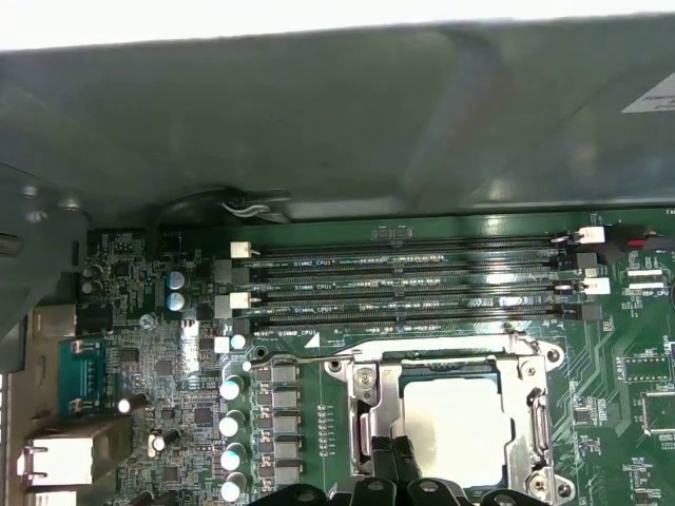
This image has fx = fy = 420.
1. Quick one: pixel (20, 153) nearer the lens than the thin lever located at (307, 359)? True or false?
true
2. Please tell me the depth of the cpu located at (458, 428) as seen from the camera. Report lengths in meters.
0.170
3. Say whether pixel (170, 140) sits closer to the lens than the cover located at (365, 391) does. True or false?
true
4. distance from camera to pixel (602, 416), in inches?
7.0
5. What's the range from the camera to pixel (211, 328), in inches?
7.2
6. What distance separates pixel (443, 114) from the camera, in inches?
3.5
